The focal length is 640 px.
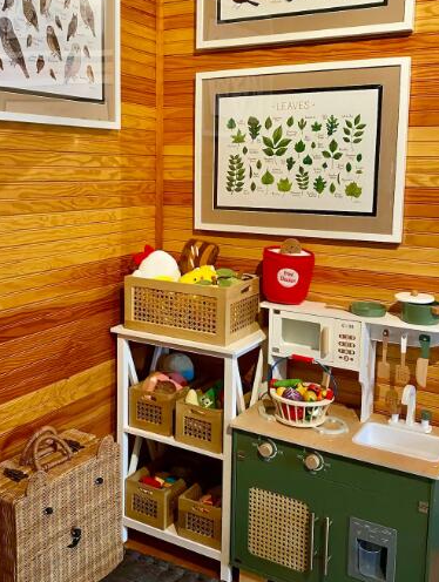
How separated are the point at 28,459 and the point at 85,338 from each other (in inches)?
19.3

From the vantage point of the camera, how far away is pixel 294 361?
235 centimetres

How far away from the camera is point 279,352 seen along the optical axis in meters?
2.19

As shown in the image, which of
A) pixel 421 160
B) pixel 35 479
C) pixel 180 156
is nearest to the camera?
pixel 35 479

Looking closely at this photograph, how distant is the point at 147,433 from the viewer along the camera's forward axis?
2.27 metres

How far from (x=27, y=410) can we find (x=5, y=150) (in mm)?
789

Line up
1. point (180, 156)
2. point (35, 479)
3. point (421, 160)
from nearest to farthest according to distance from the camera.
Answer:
point (35, 479)
point (421, 160)
point (180, 156)

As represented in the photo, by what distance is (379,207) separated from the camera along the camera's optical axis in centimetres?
209

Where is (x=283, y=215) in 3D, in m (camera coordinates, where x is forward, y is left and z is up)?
(2.26, -0.22, 0.27)

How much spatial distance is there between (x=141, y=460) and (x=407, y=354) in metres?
1.10

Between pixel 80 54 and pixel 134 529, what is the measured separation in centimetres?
168

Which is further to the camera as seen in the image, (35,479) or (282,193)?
(282,193)

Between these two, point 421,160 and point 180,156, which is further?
point 180,156

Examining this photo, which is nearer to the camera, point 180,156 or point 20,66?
point 20,66

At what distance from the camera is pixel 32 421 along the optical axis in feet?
6.55

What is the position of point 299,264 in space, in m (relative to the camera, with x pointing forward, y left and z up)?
(2.13, -0.26, 0.09)

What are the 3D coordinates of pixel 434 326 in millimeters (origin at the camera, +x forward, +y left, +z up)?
(1962, -641, -105)

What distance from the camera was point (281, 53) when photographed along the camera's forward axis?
2188 mm

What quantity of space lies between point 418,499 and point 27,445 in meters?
1.09

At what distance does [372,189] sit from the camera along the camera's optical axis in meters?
2.09

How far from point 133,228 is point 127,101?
46cm

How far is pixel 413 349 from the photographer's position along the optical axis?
214cm

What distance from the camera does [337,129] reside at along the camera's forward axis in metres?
2.12
